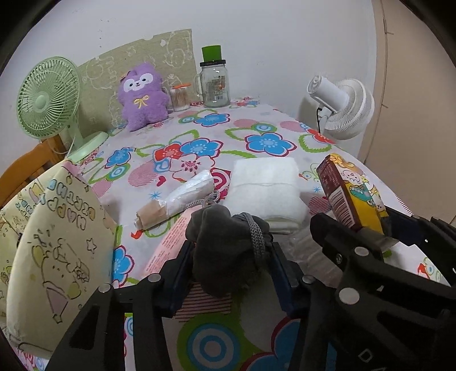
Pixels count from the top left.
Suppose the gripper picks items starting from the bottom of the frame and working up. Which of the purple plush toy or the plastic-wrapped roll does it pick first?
the plastic-wrapped roll
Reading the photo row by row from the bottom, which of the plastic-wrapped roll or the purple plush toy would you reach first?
the plastic-wrapped roll
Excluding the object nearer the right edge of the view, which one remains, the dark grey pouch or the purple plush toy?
the purple plush toy
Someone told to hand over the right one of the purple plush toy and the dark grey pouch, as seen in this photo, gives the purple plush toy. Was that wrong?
yes
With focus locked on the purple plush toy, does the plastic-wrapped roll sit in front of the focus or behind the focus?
in front of the focus
